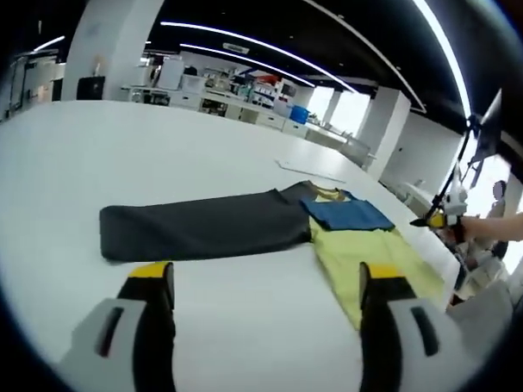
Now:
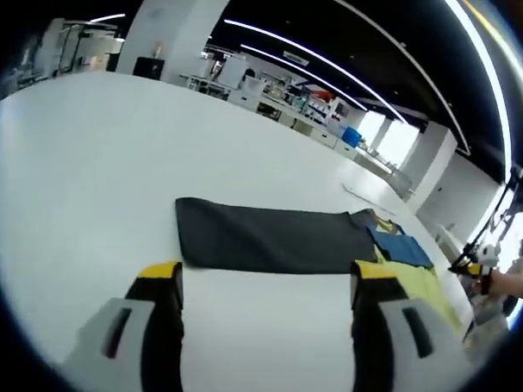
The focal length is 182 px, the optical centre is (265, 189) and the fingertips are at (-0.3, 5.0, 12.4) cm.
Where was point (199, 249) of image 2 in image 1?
[118, 249]
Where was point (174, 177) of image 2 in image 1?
[104, 187]
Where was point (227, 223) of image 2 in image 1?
[144, 223]
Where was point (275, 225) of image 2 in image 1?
[190, 215]
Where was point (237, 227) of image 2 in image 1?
[152, 224]
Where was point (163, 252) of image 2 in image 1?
[91, 257]
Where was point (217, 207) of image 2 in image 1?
[134, 210]
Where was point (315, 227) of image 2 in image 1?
[236, 210]
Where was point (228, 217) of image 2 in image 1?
[145, 217]
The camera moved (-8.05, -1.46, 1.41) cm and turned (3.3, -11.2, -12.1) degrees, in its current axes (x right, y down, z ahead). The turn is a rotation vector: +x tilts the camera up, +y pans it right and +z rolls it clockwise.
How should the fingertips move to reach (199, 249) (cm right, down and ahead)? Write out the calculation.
In image 1: (118, 249)
Lens distortion: too large to triangulate
Depth by eye ≈ 16.6 cm
Right of the camera ≈ -6.6 cm
Down from the camera ≈ 6.0 cm
From the fingertips = (right, down, depth) − fingertips = (-6.6, 6.0, 16.6) − (-0.3, 5.0, 12.4) = (-6.3, 1.0, 4.2) cm
Between the fingers? no
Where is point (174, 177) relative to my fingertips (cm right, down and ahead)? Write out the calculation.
In image 1: (104, 187)
Lens distortion: too large to triangulate
Depth by eye ≈ 25.0 cm
Right of the camera ≈ -13.8 cm
Down from the camera ≈ -1.8 cm
From the fingertips = (right, down, depth) − fingertips = (-13.8, -1.8, 25.0) − (-0.3, 5.0, 12.4) = (-13.5, -6.8, 12.6) cm
Between the fingers? no
